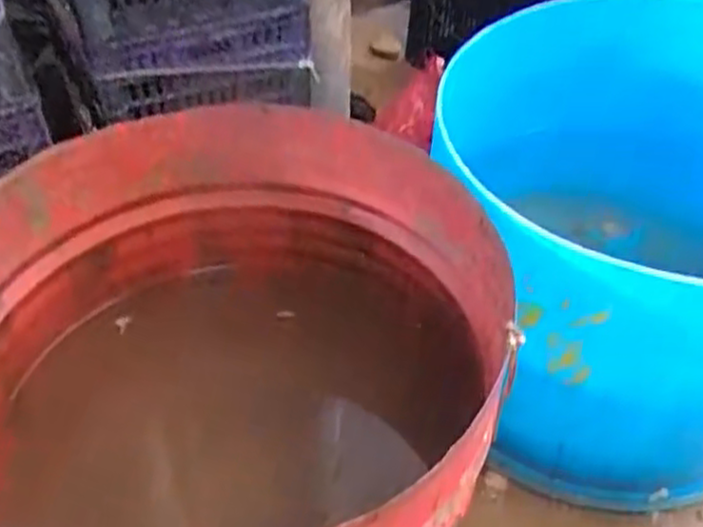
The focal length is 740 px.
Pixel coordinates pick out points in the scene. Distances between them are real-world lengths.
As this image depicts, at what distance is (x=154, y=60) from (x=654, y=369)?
69.8 centimetres

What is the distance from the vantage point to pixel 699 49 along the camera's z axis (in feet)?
3.704

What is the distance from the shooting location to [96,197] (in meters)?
0.928

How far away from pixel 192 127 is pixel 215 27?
0.141 metres

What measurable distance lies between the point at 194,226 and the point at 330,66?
0.438 metres

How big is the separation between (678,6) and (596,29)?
108mm

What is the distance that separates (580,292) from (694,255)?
431 millimetres

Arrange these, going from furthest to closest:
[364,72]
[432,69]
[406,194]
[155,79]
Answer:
1. [364,72]
2. [432,69]
3. [155,79]
4. [406,194]

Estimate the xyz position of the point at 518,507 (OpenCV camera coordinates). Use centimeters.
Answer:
(23.1, 33.7, 100.0)

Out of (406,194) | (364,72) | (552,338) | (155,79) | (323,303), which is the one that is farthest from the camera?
(364,72)

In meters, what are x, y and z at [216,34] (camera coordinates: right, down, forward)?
(-0.171, -0.287, 0.974)

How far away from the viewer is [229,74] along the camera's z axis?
3.408ft

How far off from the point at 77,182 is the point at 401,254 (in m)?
0.404

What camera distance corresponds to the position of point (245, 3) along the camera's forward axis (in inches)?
38.13

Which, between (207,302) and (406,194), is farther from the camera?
(207,302)

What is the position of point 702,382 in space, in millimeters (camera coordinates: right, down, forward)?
(378, 129, 795)

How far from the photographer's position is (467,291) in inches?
35.80

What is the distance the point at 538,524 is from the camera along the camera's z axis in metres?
0.981

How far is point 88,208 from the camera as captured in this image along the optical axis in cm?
93.2

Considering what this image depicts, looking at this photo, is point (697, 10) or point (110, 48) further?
point (697, 10)

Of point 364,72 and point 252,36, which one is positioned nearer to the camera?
point 252,36

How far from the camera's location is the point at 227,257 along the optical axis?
42.09 inches

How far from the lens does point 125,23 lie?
0.922 metres
